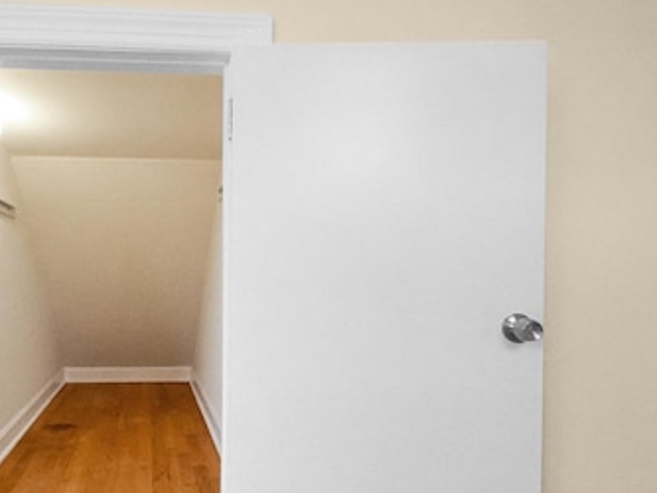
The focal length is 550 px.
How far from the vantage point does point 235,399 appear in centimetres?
156

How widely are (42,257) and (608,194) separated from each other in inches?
141

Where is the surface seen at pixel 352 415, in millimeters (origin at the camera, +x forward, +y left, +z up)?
(1609, -59, -494)

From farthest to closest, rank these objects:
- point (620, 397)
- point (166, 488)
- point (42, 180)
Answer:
point (42, 180)
point (166, 488)
point (620, 397)

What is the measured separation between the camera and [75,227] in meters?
3.80

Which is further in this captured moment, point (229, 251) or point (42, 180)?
point (42, 180)

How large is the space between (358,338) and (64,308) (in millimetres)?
3514

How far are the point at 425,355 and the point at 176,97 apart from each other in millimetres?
1762

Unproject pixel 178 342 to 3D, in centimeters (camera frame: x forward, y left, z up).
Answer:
(491, 141, -90)

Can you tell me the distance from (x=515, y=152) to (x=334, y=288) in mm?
643

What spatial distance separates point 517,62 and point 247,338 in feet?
3.62

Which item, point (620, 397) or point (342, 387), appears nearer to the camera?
point (342, 387)

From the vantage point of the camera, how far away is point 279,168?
1.61 m

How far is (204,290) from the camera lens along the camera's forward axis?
4350 millimetres

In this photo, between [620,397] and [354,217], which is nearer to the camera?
[354,217]

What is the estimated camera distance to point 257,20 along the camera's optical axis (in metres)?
1.70

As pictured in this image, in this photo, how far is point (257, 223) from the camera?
1592mm

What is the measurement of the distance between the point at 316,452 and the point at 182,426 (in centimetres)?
232

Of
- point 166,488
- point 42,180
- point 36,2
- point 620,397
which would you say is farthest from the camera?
point 42,180

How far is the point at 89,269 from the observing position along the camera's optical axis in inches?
160

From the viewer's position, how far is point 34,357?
140 inches

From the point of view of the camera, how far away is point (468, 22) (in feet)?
6.26

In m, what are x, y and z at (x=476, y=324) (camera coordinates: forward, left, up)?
(1.70, -0.41, -0.23)
